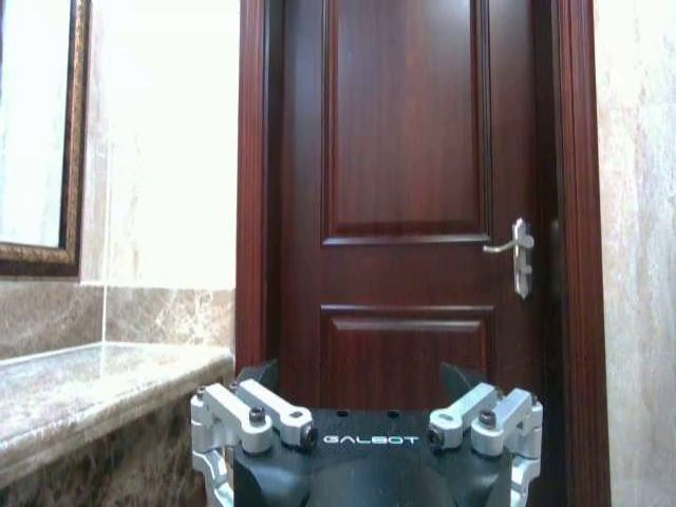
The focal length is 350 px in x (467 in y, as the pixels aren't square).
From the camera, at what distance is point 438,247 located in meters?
0.93

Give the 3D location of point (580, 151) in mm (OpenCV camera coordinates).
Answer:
(540, -180, 779)

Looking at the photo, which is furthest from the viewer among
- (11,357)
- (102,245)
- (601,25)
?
(102,245)

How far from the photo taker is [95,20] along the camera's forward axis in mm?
966

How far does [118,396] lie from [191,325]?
1.318 feet

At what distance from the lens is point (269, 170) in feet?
3.04

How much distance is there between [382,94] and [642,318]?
0.74 metres

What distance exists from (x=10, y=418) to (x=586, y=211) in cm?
105.1

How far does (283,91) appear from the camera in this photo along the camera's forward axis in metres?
1.01

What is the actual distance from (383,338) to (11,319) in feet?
2.79

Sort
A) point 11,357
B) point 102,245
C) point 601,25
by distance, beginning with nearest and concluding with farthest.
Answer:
point 11,357 → point 601,25 → point 102,245

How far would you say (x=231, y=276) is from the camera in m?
0.92

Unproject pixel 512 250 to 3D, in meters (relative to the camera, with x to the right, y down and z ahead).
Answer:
(0.444, -0.012, 0.900)

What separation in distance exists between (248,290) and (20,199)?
0.53 metres

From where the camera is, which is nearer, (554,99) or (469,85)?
(554,99)

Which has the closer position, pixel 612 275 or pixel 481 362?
pixel 612 275

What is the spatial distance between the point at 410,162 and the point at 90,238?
89.1 centimetres

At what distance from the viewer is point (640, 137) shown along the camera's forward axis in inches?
30.45

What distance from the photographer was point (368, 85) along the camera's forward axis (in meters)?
0.98

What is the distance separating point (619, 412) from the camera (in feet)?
2.48

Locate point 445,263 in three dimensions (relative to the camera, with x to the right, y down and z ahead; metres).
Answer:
(0.274, 0.013, 0.930)

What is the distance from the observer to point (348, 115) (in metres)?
0.99
